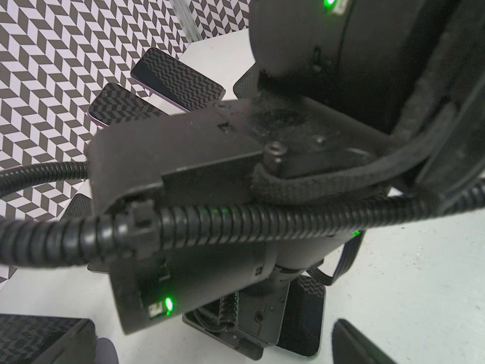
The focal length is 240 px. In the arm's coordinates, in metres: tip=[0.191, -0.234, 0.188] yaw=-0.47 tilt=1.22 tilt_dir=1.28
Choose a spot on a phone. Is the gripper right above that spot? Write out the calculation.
Phone: pixel (304, 316)
Going straight down, the gripper lands at: (207, 332)
Error right in the image ≈ 0.018 m
Error up in the image ≈ 0.047 m
Image right, in the arm's axes = (cos(yaw), sin(yaw)) = (cos(-0.47), sin(-0.47)) = (0.892, -0.453)
Image up, in the arm's axes = (-sin(yaw), cos(yaw)) = (0.453, 0.892)
Move = error right × image right + error up × image up = 0.018 × (0.892, -0.453) + 0.047 × (0.453, 0.892) = (0.037, 0.034) m
New position = tip + move = (0.191, -0.234) + (0.037, 0.034) = (0.228, -0.200) m
Length of the move = √(0.037² + 0.034²) = 0.050 m
Lined up (within 0.02 m)? 0.050 ≥ 0.02, so no
